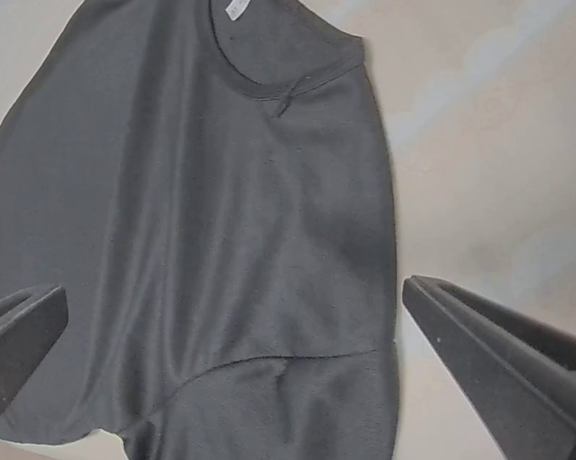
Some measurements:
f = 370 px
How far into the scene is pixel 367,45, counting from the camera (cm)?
About 16.9 cm
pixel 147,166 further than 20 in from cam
No
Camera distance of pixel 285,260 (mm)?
About 184 mm
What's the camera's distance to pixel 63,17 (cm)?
About 40.7 cm
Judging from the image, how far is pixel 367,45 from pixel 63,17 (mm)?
About 475 mm
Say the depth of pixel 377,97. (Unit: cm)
About 16.7 cm
